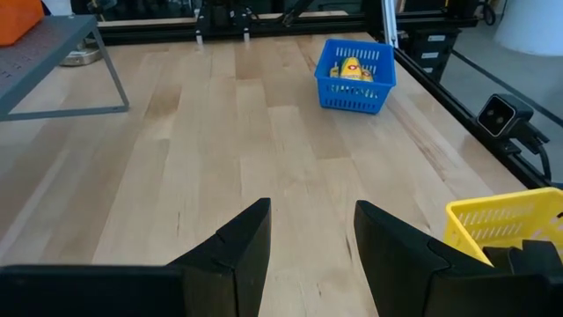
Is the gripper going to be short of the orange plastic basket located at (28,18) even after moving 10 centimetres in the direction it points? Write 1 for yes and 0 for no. 1
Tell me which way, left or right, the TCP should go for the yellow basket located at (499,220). right
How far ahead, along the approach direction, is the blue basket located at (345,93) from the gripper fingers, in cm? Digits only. 32.2
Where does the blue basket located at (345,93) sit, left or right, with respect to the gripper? right
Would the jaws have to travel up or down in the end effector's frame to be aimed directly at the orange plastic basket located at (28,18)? up
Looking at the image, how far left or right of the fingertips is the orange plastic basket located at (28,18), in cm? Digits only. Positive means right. -29.5
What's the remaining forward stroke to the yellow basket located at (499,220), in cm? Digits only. 12.5
